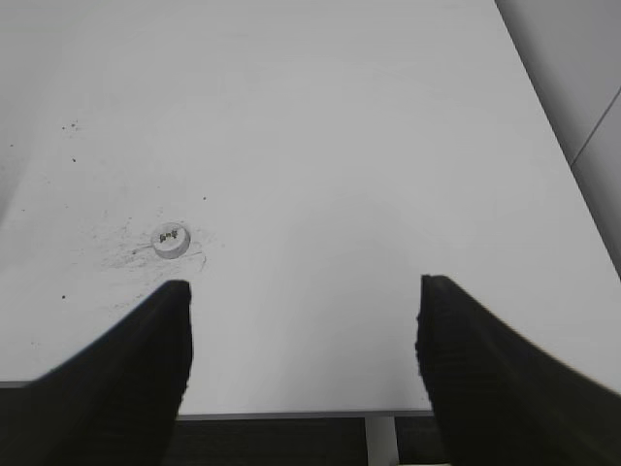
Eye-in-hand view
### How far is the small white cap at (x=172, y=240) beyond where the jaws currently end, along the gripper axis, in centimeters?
Approx. 26.1 centimeters.

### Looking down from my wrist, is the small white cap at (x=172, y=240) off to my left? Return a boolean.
true

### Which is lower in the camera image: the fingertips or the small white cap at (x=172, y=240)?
The fingertips.

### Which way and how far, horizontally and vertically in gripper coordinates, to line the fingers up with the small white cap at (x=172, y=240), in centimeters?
Left: 11.0 centimeters, down: 11.2 centimeters.

